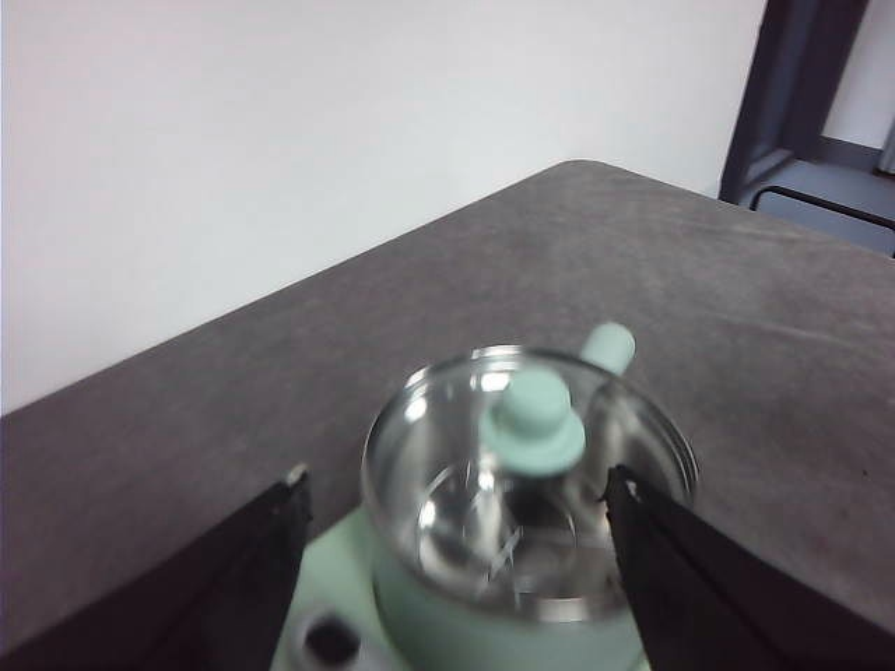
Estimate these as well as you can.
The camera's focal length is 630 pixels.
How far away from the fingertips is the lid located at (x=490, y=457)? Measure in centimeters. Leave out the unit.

17.8

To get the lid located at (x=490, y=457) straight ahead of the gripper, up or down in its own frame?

down

